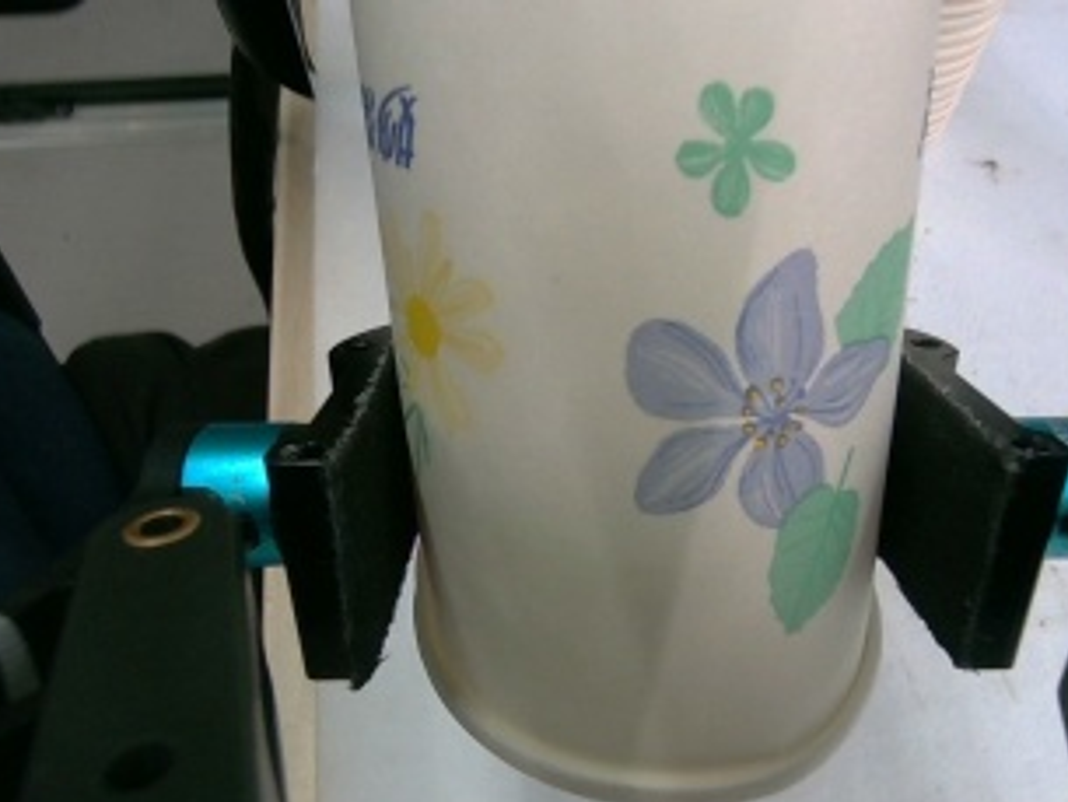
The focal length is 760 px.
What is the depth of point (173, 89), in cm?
128.8
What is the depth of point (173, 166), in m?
1.213
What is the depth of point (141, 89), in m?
1.286
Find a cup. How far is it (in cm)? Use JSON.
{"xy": [649, 155], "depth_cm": 6.5}
